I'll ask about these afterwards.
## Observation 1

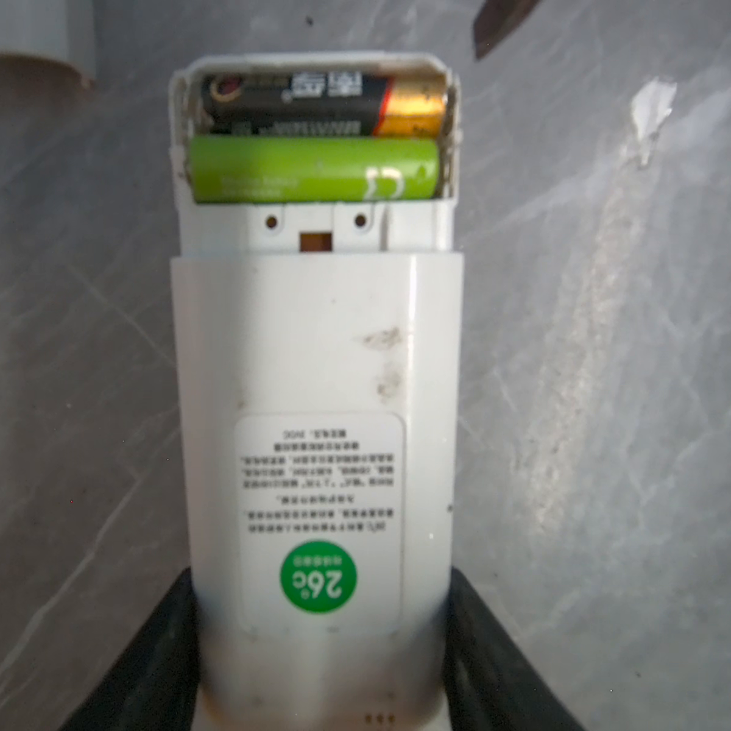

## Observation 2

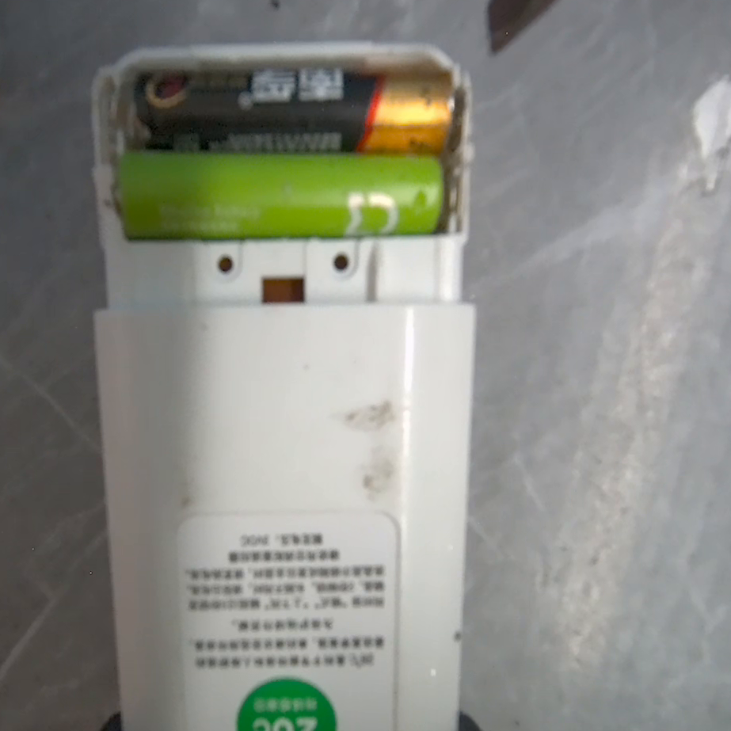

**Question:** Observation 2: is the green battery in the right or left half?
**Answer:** Left

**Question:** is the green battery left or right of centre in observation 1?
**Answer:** Left

